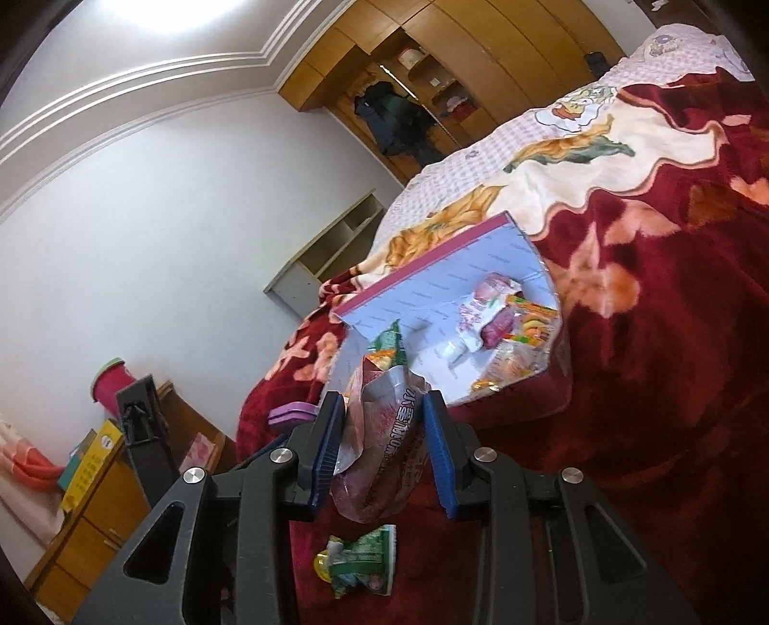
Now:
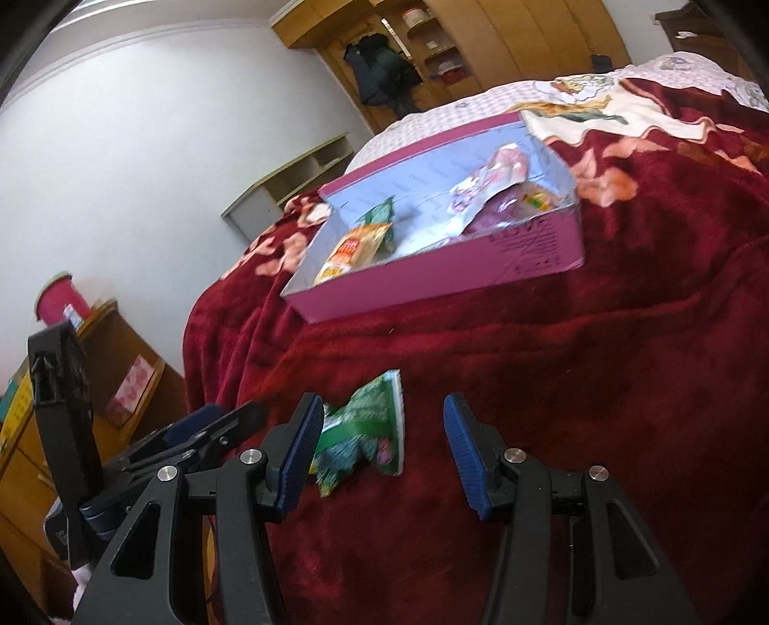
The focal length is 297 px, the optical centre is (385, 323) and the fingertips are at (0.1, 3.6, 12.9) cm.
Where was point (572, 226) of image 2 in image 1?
[551, 383]
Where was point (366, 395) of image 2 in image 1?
[367, 543]
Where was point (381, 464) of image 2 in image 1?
[373, 588]
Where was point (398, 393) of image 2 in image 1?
[392, 542]
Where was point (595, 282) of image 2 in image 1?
[578, 435]
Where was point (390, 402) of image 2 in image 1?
[385, 549]
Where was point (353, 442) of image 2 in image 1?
[352, 575]
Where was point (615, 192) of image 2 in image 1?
[614, 301]
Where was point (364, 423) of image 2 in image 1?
[363, 564]
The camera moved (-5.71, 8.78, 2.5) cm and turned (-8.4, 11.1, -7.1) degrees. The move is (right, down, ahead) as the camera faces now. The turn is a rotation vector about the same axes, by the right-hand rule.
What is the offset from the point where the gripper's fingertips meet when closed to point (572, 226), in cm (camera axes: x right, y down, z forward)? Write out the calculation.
Same point in image 1: (551, 383)
Lens distortion: too large to triangulate
Depth ~ 15.9 cm
Right of the camera ~ 12.3 cm
Down from the camera ~ -6.4 cm
Offset = (right, down, depth) - fingertips = (12.3, -6.4, 15.9) - (0.1, 3.6, 12.9) = (12.2, -10.0, 3.0) cm
Between the fingers? no
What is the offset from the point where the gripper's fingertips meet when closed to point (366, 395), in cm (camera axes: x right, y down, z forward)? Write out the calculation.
Same point in image 1: (367, 543)
Lens distortion: too large to triangulate
Depth ~ 15.8 cm
Right of the camera = (x - centre x) * depth / focal length = (366 - 385) * 15.8 / 297 = -1.0 cm
Down from the camera = (y - centre y) * depth / focal length = (395 - 323) * 15.8 / 297 = 3.8 cm
Offset = (right, down, depth) - fingertips = (-1.0, 3.8, 15.8) - (0.1, 3.6, 12.9) = (-1.1, 0.2, 2.9) cm
Between the fingers? no
